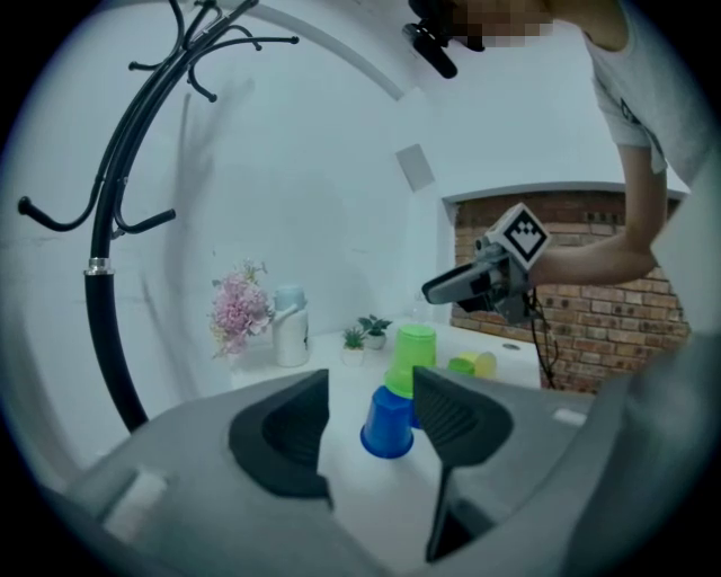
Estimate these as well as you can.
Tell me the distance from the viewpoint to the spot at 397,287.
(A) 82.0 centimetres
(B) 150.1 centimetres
A

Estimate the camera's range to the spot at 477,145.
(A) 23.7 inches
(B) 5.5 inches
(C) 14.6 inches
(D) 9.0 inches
A

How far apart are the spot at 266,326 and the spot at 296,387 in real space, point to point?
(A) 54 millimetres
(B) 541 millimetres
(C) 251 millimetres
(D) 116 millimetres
C

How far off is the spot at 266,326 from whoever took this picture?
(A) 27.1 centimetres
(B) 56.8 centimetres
A

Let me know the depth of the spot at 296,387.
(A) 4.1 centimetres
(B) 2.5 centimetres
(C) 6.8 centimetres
C

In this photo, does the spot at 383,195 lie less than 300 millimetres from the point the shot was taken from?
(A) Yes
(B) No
B

